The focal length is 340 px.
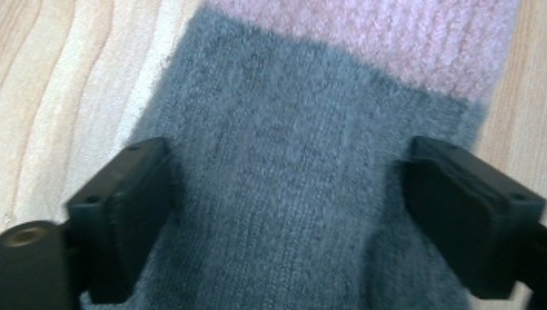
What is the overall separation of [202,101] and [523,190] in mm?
83

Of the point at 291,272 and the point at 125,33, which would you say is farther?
the point at 125,33

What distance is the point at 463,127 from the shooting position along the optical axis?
0.342ft

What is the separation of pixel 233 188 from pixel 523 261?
6.8cm

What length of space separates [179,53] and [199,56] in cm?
1.3

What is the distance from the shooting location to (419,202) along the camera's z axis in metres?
0.090

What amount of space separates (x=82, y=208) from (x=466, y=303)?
0.329ft

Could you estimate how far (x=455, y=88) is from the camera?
10.5 cm

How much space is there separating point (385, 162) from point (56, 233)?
3.32 inches

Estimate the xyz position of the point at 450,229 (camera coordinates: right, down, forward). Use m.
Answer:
(0.041, 0.017, 0.077)

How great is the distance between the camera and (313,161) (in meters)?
0.097

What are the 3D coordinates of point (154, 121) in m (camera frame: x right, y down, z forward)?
(-0.037, -0.010, 0.103)

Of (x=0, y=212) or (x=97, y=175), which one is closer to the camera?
(x=97, y=175)

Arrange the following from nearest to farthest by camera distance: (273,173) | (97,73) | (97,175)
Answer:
(97,175) → (273,173) → (97,73)

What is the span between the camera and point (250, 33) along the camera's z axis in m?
0.106

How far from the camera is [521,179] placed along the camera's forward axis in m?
0.113

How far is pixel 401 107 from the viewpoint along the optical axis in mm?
104

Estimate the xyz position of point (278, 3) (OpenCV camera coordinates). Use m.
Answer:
(0.001, -0.048, 0.109)

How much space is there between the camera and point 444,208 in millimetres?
80

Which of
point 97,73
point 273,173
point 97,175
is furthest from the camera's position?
point 97,73

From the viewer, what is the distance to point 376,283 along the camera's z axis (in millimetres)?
91

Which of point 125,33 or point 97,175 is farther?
point 125,33

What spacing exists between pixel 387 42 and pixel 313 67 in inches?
1.01
